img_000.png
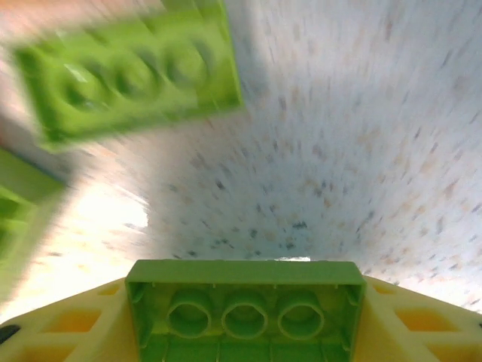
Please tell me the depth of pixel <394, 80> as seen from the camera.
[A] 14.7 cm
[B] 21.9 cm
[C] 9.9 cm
C
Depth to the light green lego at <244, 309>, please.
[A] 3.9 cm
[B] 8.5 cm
B
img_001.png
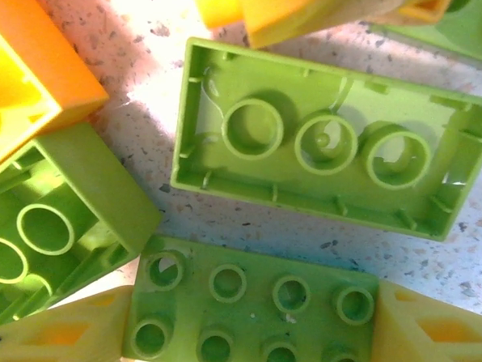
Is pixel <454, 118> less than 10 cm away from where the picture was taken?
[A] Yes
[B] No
A
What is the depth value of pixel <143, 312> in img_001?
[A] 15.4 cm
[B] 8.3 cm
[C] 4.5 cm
B
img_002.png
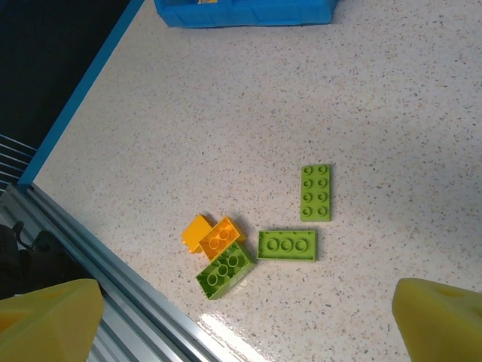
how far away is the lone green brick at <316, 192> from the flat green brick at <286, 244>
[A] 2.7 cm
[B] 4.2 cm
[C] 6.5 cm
C
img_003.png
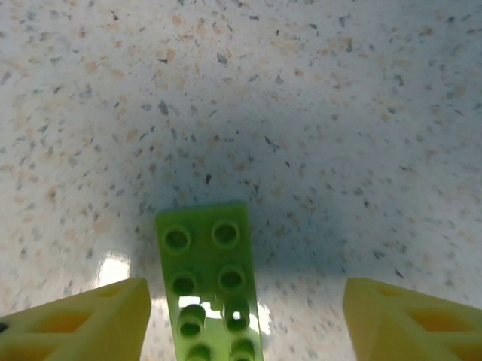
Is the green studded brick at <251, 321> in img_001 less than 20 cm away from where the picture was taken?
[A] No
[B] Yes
B
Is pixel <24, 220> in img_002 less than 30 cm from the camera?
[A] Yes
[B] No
B
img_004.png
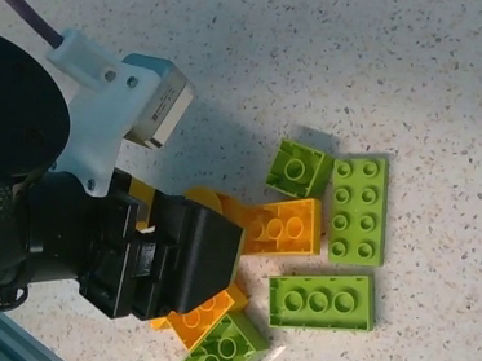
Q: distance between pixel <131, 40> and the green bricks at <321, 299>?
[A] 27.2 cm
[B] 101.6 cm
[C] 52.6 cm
A
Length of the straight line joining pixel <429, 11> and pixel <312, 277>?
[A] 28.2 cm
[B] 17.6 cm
B
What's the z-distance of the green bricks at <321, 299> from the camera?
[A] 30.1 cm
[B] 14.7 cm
A
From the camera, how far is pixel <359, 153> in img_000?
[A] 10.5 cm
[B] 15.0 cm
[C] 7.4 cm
A
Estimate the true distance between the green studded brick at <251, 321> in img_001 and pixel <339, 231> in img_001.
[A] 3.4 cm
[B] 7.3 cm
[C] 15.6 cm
A
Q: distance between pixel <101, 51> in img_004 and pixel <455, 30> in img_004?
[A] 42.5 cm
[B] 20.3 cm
B
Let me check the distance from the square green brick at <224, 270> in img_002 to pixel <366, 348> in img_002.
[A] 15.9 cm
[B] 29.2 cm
A
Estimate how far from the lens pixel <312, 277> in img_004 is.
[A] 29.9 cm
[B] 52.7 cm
A
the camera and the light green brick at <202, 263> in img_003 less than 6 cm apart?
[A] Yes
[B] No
B
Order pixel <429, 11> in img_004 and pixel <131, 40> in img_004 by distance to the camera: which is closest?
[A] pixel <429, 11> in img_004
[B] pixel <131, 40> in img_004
A
